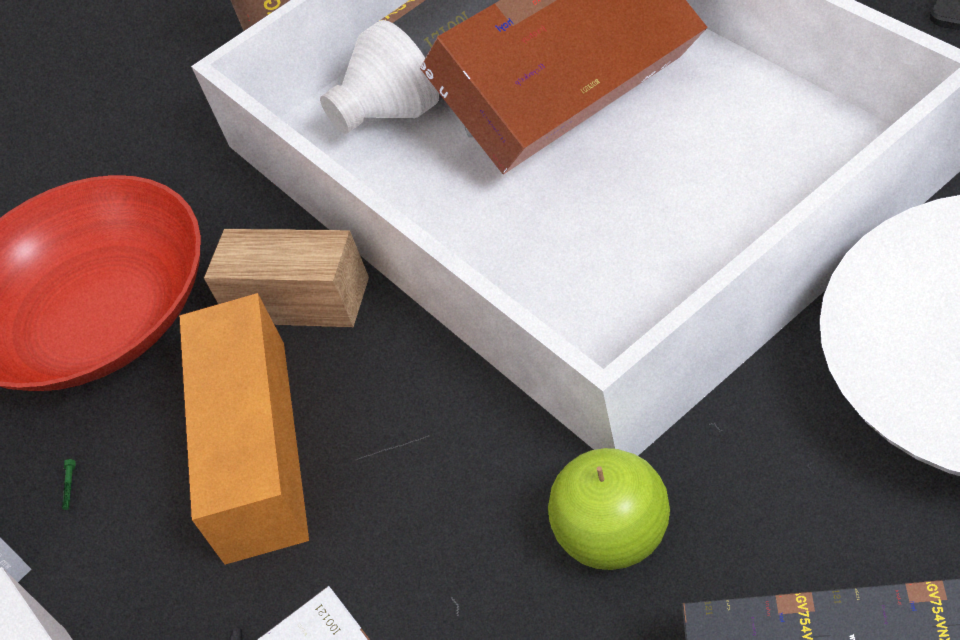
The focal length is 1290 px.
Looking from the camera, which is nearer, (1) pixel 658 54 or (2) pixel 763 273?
(2) pixel 763 273

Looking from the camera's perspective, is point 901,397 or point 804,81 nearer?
point 901,397

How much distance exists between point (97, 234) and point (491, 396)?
12.29 inches

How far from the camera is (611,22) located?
2.698 ft

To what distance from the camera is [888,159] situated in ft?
2.307

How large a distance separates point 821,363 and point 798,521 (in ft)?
0.327

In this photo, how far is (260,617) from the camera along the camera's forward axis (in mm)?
678

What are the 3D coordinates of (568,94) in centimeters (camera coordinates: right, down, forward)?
(5.5, -13.9, 79.3)

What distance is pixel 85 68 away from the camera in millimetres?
1015

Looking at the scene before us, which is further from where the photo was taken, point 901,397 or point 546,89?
point 546,89

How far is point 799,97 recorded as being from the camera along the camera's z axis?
2.739 ft

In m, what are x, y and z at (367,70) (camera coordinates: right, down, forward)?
(-0.074, -0.165, 0.851)

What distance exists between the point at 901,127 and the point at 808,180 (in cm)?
9.3

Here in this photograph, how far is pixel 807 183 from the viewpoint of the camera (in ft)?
2.583

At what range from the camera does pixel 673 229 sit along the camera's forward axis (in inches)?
30.93

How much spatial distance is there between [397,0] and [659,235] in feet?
0.959

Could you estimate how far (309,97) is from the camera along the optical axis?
93.3 centimetres
